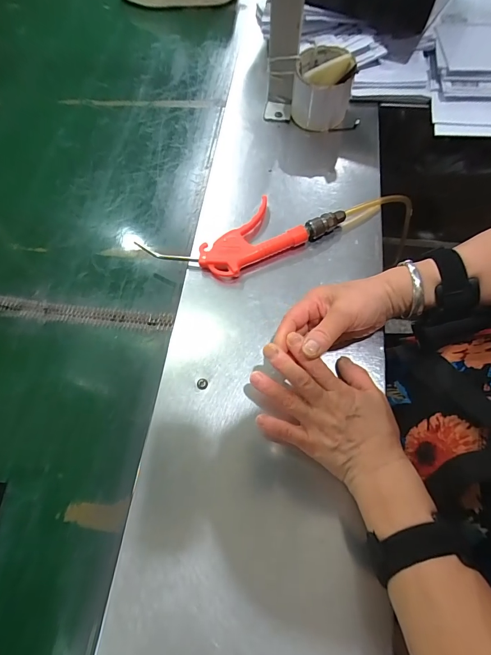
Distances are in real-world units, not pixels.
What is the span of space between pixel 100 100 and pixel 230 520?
0.687 metres

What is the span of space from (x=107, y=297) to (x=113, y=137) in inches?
11.60

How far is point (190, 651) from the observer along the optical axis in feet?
0.965

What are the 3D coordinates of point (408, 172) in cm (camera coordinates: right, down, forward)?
(36.1, -34.4, 76.6)

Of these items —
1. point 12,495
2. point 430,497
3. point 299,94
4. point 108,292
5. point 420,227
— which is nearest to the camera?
point 430,497

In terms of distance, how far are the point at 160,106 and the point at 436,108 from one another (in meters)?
0.436

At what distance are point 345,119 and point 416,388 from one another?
1.365 feet

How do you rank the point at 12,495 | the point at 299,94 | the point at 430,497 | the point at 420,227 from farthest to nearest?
the point at 420,227 → the point at 299,94 → the point at 12,495 → the point at 430,497

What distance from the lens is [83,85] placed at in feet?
1.991

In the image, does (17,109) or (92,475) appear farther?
(17,109)

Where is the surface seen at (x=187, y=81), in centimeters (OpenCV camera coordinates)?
(-10.4, -44.1, 60.7)

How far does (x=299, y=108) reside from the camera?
0.520 m

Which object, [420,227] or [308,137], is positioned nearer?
[308,137]

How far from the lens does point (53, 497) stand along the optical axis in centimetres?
35.5

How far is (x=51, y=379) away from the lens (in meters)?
0.404

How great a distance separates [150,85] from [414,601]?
0.769 m

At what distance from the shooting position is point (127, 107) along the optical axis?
1.919 ft

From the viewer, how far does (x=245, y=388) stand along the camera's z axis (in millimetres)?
364

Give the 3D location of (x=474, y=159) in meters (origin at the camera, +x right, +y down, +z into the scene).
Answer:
(0.496, -0.365, 0.753)

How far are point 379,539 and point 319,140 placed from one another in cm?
51.3

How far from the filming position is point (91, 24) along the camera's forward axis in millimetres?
739

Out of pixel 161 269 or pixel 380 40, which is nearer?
pixel 161 269

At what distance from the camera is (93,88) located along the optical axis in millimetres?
605
